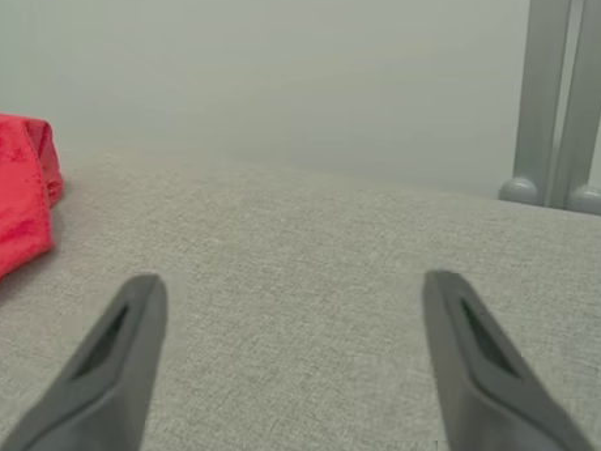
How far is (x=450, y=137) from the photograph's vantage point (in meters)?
0.736

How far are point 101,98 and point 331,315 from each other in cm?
75.4

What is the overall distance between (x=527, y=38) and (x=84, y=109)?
0.655m

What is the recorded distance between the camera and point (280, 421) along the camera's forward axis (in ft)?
0.860

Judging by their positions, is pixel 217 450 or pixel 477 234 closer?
pixel 217 450

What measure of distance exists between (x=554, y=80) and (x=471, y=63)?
8.4cm

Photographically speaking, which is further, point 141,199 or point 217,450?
point 141,199

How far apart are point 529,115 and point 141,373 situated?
0.662 metres

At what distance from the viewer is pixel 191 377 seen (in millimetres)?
288

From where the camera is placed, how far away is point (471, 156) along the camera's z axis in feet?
2.406

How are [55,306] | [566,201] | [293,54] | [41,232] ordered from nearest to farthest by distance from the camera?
[55,306] < [41,232] < [566,201] < [293,54]

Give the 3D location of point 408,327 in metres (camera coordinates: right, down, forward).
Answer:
(0.050, 0.048, 0.306)

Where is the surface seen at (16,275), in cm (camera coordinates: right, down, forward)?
(-16.9, 3.0, 37.4)

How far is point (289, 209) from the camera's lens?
0.425 metres

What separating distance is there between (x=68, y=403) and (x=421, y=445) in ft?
0.636

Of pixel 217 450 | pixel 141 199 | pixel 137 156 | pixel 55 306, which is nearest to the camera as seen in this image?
pixel 217 450

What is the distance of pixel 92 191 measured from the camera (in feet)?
1.558

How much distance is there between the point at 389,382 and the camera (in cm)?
27.6

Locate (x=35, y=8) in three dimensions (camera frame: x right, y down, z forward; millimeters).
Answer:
(-390, -320, 935)

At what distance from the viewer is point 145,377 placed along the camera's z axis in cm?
9.1

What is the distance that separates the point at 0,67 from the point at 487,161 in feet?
2.582

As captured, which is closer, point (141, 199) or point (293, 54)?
point (141, 199)

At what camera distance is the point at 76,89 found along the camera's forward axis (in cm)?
97.8
